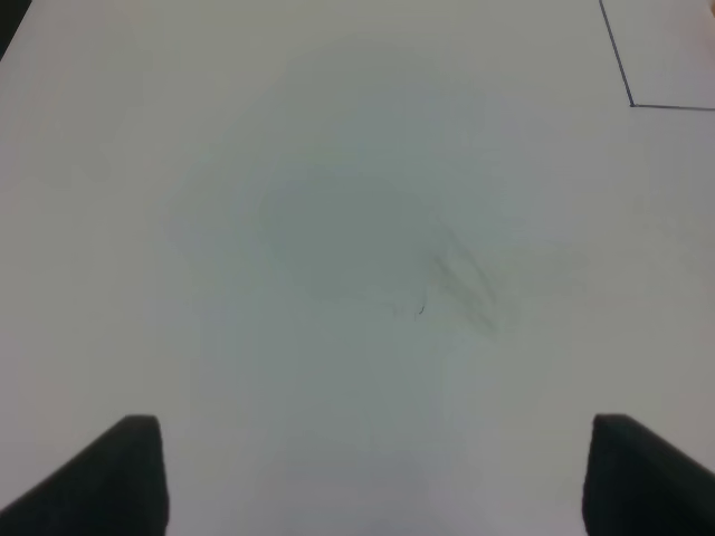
1. How much farther into the scene does point (x=22, y=93) lie than point (x=314, y=259)? Report lengths in centimeters. Digits only.
6.9
2. Is point (x=574, y=326) further back in the scene than point (x=673, y=156)? Reply YES or NO.
NO
3. How far do you reckon point (x=453, y=75) is from point (x=690, y=232)? Report lengths in centimeters. Digits only.
21.1
